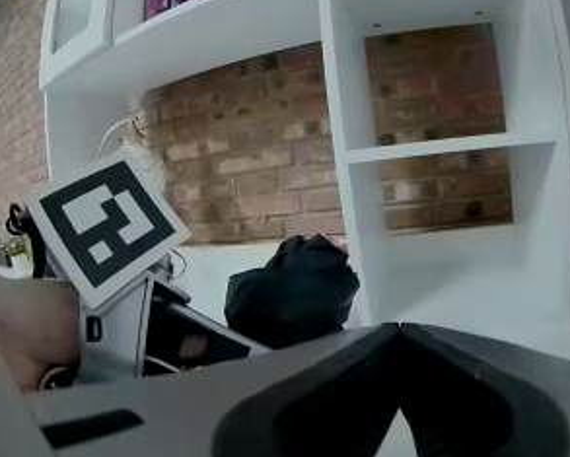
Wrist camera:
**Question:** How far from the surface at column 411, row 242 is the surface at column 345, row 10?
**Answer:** 42.3 cm

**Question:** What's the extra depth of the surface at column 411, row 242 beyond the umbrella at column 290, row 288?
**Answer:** 31.3 cm

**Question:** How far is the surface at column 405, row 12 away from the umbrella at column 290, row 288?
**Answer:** 44.9 cm

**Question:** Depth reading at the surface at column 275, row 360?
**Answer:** 9.1 cm

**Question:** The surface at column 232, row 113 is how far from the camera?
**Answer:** 73.6 cm

